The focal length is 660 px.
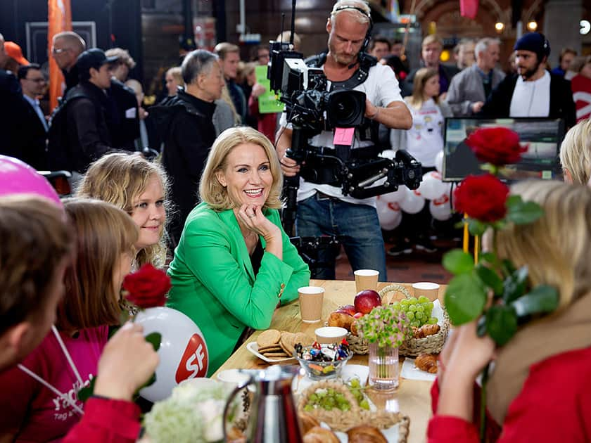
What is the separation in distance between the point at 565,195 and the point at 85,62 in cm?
416

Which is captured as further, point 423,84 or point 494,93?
point 423,84

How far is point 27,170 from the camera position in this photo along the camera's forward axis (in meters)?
1.53

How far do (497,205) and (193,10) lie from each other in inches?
389

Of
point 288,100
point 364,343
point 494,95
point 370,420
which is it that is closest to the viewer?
point 370,420

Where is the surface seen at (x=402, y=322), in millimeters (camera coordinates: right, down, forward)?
(275, 260, 1689)

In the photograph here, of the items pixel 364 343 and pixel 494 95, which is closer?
pixel 364 343

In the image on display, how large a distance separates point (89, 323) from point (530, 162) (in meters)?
3.38

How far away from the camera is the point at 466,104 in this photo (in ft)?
20.8

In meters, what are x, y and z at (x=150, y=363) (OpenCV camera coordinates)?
(-0.26, 0.25, 1.17)

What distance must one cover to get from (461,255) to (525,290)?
4.7 inches

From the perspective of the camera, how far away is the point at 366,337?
1.63m

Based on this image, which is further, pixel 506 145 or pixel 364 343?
pixel 364 343

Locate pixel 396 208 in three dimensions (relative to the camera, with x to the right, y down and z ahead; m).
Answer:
(0.93, -0.12, 6.07)

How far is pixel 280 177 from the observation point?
2.70 metres

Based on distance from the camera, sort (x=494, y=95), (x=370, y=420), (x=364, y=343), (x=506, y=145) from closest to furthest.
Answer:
(x=506, y=145), (x=370, y=420), (x=364, y=343), (x=494, y=95)

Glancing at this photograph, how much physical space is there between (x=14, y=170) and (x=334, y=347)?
92cm

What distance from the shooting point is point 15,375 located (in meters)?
1.43

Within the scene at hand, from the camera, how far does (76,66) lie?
4725 mm

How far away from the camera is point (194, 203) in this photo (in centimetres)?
421

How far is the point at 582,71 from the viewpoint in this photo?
26.6 ft

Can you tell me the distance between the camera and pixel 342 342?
6.16 feet

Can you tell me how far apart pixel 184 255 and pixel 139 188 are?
11.8 inches
